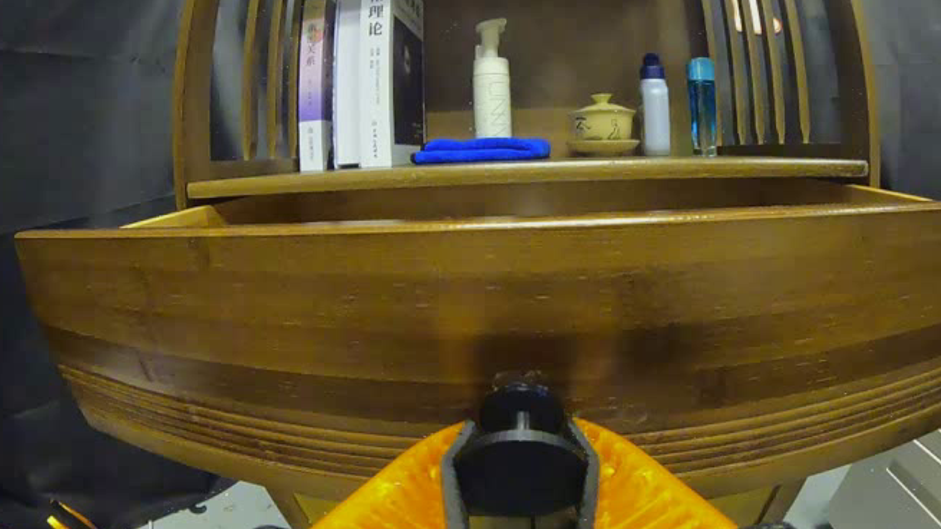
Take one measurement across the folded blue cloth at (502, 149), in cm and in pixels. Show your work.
Real span ≈ 14.0 cm
Edges: (417, 152), (549, 148)
Span in pixels = √((549 − 417)² + (152 − 148)²) = 132 px
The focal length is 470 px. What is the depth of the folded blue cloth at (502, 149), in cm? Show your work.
Depth = focal length × real span ÷ span in pixels = 470 × 14.0 ÷ 132 = 49.8 cm
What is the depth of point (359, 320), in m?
0.152
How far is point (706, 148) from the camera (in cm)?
54.5
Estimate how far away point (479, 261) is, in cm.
14.4
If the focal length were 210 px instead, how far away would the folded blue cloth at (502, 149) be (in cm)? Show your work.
Depth = focal length × real span ÷ span in pixels = 210 × 14.0 ÷ 132 = 22.3 cm
